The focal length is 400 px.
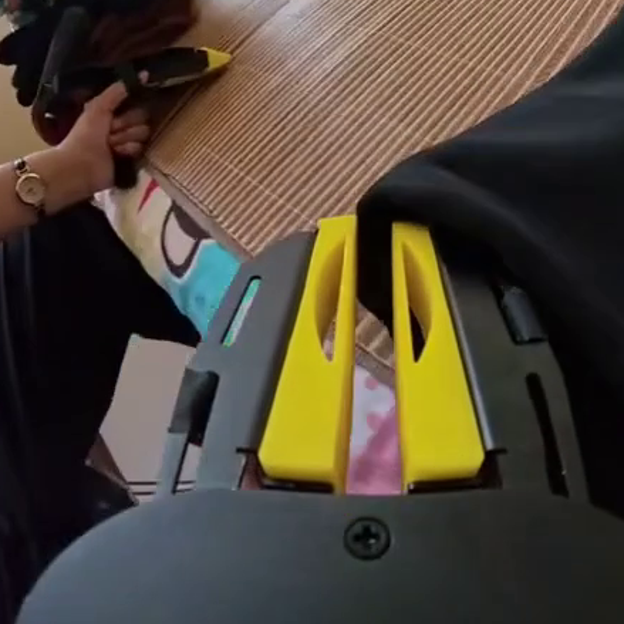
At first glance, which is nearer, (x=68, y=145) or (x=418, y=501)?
(x=418, y=501)

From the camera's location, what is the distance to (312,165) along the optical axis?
28.7 centimetres

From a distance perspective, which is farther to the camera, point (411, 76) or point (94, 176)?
point (94, 176)

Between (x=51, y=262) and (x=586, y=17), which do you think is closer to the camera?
(x=586, y=17)

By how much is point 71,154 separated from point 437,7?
41.1cm

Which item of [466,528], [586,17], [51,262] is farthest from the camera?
[51,262]

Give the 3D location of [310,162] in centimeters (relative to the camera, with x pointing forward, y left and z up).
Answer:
(28.9, 0.3, 11.2)

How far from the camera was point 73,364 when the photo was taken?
0.451 m

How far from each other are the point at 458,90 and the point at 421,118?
40 millimetres

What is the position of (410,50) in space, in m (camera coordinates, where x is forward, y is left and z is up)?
(0.291, -0.082, 0.226)

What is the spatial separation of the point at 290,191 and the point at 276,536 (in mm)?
262

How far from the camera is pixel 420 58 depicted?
0.282 meters

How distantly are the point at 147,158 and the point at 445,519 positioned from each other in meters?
0.436

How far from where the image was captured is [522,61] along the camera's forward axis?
0.241 m

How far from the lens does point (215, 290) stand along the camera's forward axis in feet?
0.952

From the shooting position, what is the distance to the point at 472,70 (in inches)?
10.14

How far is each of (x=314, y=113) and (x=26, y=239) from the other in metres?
0.416

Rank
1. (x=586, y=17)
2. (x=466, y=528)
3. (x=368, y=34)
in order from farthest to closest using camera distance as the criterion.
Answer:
(x=368, y=34), (x=586, y=17), (x=466, y=528)

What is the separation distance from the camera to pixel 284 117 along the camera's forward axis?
31.9 centimetres

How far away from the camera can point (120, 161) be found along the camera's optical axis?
15.93 inches

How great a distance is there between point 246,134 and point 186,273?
0.439 feet

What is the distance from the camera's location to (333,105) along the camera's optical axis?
0.989ft

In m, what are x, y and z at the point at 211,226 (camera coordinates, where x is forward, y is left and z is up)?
(0.309, 0.081, 0.066)
